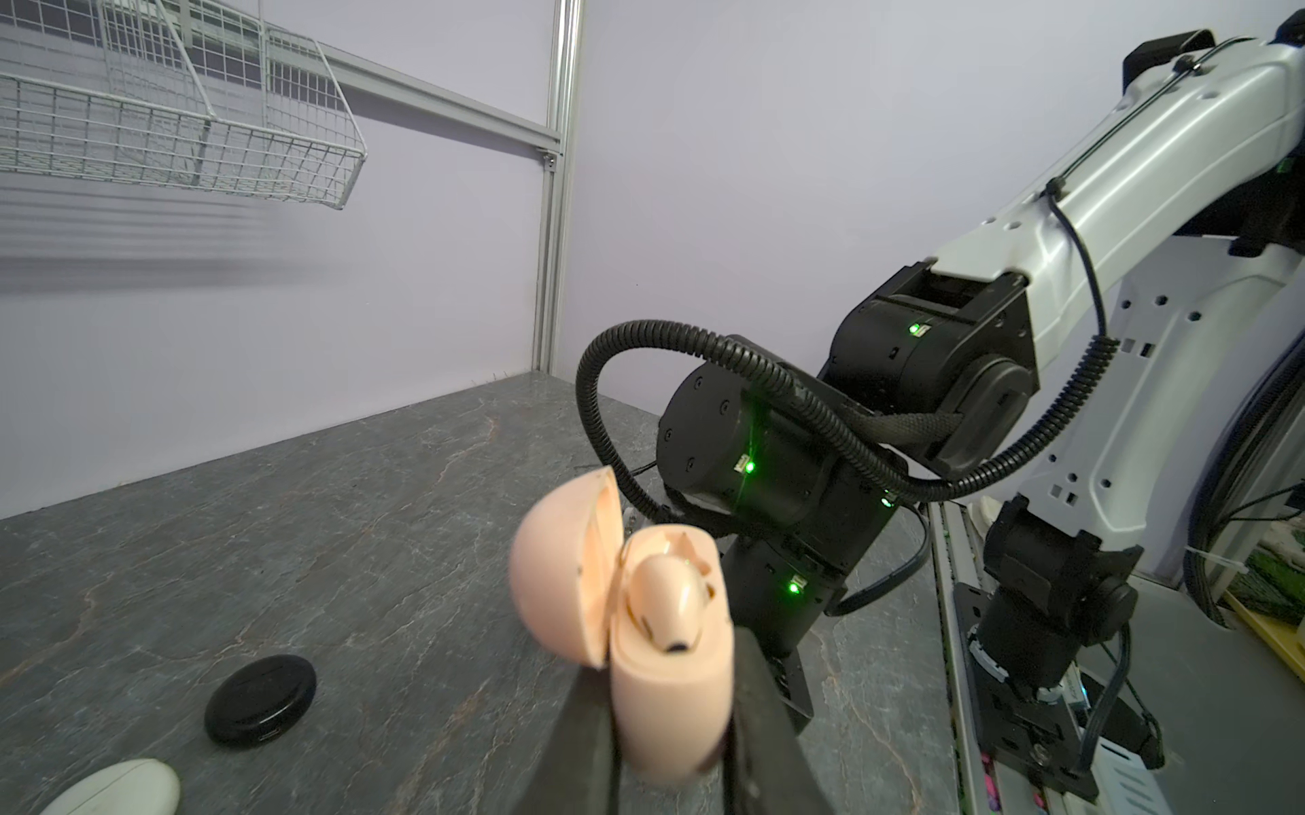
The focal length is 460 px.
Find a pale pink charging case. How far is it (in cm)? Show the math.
Location: (573, 562)
Edges: (582, 664), (718, 562)
Size in pixels = sqrt((718 - 582)^2 + (664 - 562)^2) = 170 px
Actual size ≈ 2.7 cm
Distance from the camera = focal length * actual size / size in pixels = 460 * 2.7 / 170 = 7.3 cm
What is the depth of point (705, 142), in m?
0.723
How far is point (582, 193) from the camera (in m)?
0.837
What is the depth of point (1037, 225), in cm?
21.8
